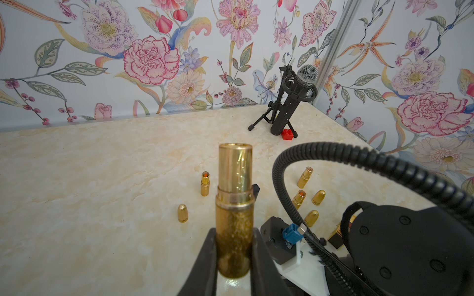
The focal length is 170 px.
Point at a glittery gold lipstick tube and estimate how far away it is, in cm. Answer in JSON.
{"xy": [234, 197], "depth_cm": 7.9}
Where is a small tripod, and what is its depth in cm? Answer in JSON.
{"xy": [275, 105], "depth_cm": 56.5}
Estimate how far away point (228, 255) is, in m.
0.08
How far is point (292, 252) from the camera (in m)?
0.16
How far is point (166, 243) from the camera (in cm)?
29.1
